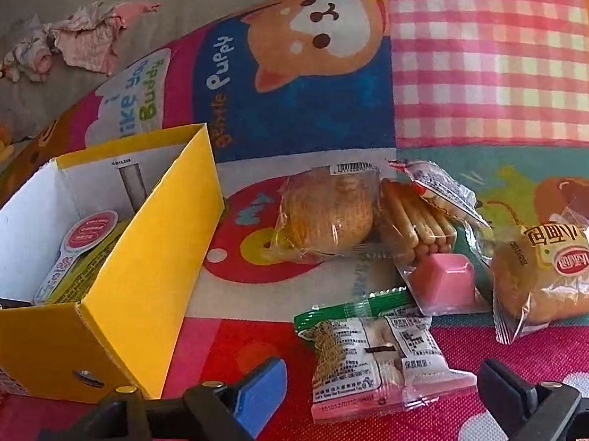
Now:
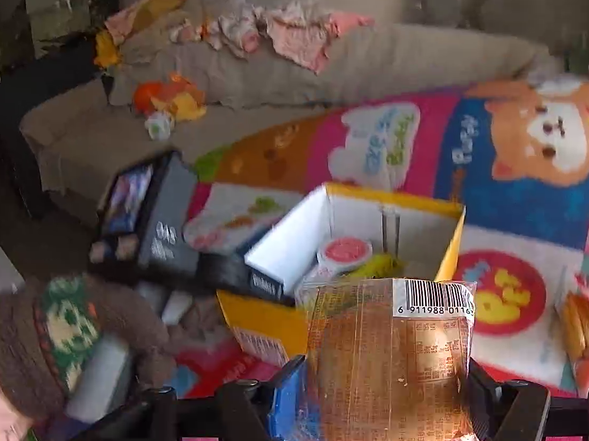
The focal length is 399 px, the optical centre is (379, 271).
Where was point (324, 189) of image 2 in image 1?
[54, 162]
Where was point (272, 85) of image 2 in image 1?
[69, 101]
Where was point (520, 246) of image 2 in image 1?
[309, 161]
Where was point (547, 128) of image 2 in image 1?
[315, 17]
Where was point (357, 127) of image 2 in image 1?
[109, 94]
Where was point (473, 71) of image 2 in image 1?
hidden
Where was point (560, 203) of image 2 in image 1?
[348, 96]
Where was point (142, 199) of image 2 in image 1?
out of view
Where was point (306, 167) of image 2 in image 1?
hidden
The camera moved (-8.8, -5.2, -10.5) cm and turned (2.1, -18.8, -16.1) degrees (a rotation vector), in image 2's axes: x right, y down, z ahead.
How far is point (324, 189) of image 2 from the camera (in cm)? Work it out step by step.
Same point in image 1: (54, 162)
Lens distortion: too large to triangulate
Estimated depth ≈ 42.5 cm
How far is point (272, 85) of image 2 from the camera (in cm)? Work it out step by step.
Same point in image 1: (69, 101)
Lens distortion: too large to triangulate
Estimated depth ≈ 127.9 cm
